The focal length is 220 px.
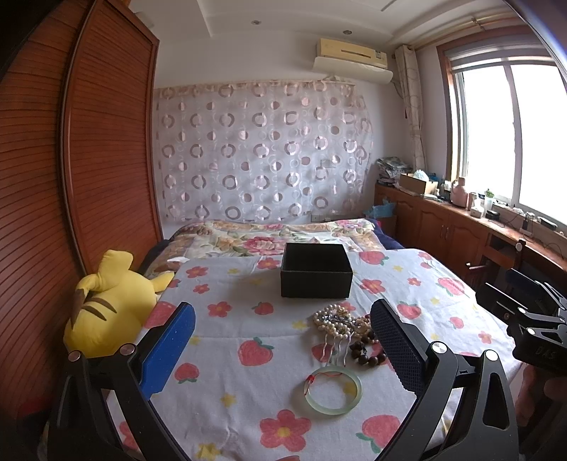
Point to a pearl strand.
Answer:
(333,317)

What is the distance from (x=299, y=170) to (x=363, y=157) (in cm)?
72.4

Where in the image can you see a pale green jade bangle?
(333, 390)

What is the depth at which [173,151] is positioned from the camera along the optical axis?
1.884 meters

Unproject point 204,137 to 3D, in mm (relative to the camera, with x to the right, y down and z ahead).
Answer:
(-782, -1025, 1889)

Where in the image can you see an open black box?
(316, 270)

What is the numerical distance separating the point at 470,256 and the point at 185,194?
255.2 centimetres

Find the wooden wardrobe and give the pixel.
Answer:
(88,159)

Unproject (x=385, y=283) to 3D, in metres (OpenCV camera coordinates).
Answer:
(0.219, 0.089, 0.425)

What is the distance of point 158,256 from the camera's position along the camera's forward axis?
102.2 centimetres

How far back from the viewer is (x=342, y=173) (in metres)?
2.177

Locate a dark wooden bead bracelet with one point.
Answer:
[363, 356]

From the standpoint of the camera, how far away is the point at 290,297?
389mm

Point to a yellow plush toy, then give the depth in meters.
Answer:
[106,304], 0.448 meters

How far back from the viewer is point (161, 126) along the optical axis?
1.761 metres

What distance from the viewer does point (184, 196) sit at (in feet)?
6.819

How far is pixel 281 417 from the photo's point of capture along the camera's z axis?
18.2cm

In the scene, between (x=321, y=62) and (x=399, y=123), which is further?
(x=399, y=123)

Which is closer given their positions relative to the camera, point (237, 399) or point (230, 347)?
point (237, 399)

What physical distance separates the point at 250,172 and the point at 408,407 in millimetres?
2165

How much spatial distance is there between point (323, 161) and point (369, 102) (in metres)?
0.912

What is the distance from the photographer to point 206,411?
0.181 m

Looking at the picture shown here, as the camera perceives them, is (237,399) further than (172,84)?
No
